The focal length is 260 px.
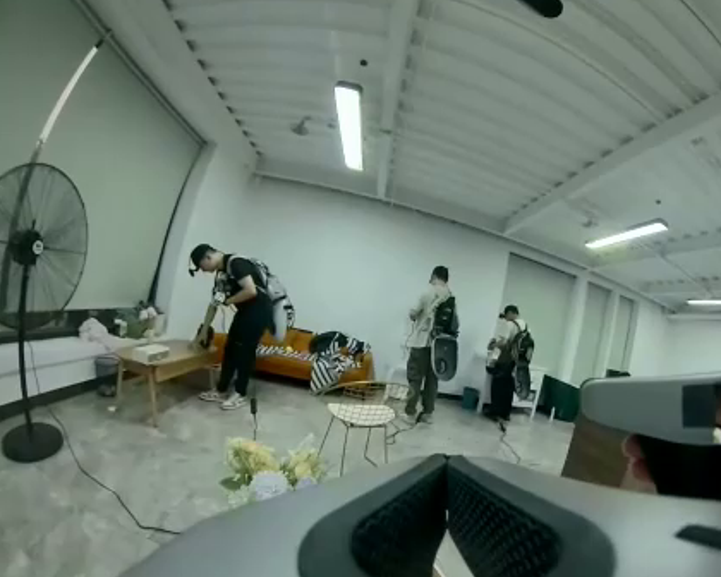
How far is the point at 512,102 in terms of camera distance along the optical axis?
1575 millimetres

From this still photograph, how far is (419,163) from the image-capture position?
9.430 feet

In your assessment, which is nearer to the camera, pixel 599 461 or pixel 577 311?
pixel 599 461

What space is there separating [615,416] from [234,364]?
2.565 meters

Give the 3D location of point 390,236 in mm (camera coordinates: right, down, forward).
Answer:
(405, -744, 3693)

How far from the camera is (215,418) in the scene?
73.86 inches

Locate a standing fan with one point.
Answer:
(26, 246)

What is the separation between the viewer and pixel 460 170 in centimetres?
272.9

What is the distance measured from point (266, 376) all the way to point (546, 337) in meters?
4.295

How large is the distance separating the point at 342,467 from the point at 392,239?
9.668ft

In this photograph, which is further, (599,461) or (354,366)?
(354,366)

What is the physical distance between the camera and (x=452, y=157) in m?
2.550

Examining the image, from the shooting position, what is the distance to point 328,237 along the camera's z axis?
12.210 ft

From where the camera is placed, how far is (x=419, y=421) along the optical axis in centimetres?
242.5

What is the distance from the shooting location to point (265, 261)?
146.30 inches

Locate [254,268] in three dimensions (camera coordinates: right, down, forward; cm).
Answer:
(-85.8, -17.0, 217.6)

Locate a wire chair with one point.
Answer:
[363,416]

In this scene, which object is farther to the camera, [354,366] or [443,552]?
[354,366]

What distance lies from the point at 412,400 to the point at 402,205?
2681 millimetres
